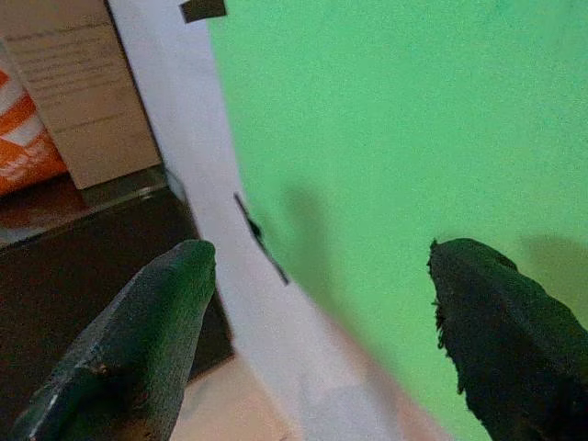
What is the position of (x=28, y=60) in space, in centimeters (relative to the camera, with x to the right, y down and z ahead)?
(-43.0, -25.3, 60.6)

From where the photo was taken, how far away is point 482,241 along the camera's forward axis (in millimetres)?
121

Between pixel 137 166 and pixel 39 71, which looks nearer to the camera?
pixel 39 71

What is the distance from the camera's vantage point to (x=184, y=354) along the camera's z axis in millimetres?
77

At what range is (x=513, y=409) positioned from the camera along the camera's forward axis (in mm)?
69

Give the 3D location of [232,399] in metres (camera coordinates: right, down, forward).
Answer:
(-0.140, 0.428, 0.865)

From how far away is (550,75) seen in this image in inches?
3.61

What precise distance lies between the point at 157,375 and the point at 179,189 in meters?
0.689

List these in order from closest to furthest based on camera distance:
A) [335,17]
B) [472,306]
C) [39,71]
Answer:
1. [472,306]
2. [335,17]
3. [39,71]

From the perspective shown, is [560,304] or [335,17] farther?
[335,17]

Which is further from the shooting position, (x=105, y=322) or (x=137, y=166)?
(x=137, y=166)

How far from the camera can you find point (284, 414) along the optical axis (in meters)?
0.794

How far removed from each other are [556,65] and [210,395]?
0.948 metres

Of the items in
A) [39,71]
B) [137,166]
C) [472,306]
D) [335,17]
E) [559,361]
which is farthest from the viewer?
[137,166]

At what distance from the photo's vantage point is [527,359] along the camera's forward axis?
65 millimetres

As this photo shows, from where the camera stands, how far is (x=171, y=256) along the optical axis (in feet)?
0.284

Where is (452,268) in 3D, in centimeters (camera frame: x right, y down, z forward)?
(3.9, 1.3, 9.1)

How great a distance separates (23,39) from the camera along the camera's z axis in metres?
0.593

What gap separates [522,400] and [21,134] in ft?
2.914

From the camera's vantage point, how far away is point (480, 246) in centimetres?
8.9

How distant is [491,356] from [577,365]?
0.018 meters
